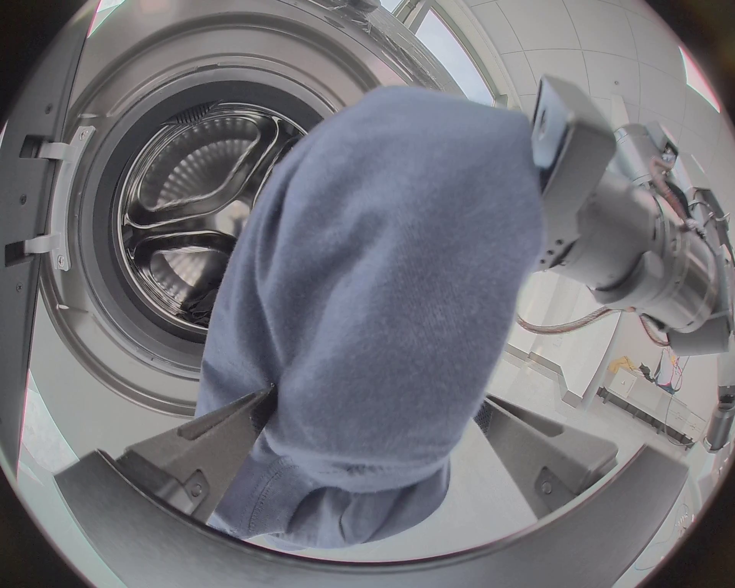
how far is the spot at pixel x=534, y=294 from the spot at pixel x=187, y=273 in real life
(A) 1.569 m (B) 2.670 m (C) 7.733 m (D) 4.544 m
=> B
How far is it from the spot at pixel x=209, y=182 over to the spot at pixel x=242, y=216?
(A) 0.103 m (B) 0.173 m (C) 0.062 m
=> A
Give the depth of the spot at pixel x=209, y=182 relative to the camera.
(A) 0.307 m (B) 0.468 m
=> A
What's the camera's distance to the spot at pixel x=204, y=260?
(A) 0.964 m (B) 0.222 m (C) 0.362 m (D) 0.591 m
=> C
